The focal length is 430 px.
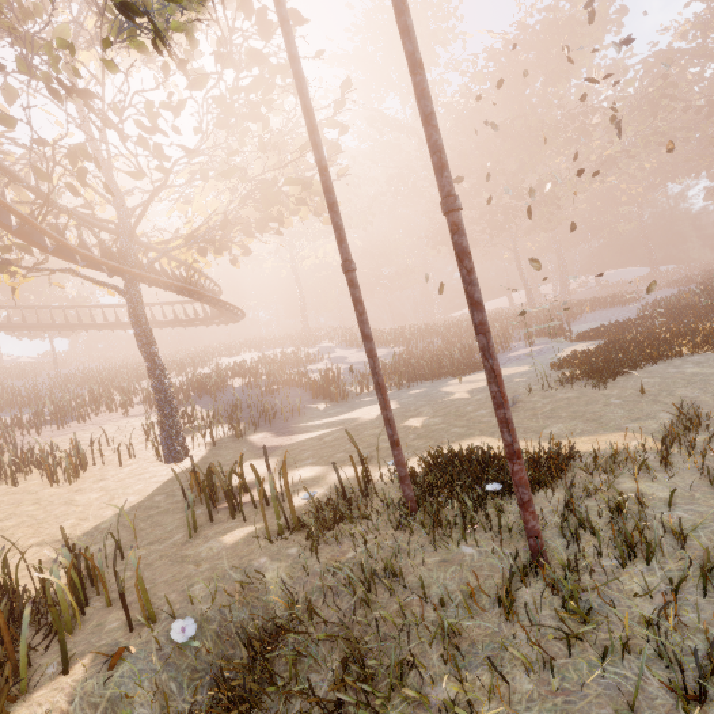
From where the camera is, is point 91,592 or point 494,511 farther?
point 91,592

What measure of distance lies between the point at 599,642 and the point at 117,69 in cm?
1458

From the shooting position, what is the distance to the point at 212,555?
6.95m

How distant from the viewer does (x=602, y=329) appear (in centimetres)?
2182

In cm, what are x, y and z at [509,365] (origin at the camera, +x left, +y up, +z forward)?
(-690, -42, 1976)

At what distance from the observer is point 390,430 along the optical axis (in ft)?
20.4

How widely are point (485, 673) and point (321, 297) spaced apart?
7182 centimetres

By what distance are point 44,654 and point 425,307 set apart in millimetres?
58294

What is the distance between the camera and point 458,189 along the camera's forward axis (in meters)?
48.0

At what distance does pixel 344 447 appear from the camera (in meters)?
12.4

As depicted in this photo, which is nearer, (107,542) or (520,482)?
(520,482)

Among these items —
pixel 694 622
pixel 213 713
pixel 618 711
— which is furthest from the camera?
pixel 213 713

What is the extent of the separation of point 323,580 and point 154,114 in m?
12.5

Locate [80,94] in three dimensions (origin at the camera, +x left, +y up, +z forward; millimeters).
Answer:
(6585, 6245, 10383)

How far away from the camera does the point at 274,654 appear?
180 inches

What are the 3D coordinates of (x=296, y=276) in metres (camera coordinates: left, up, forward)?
(6.97, 9.23, 50.01)

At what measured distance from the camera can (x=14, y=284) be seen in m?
16.1

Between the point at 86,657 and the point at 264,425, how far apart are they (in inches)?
501

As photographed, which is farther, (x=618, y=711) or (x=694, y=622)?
(x=694, y=622)

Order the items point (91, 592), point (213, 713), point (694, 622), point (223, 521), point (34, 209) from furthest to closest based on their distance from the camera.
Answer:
1. point (34, 209)
2. point (223, 521)
3. point (91, 592)
4. point (213, 713)
5. point (694, 622)

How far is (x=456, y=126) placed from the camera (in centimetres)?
4834

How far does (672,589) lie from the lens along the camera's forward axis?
339cm

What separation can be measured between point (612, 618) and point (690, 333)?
13.2 metres
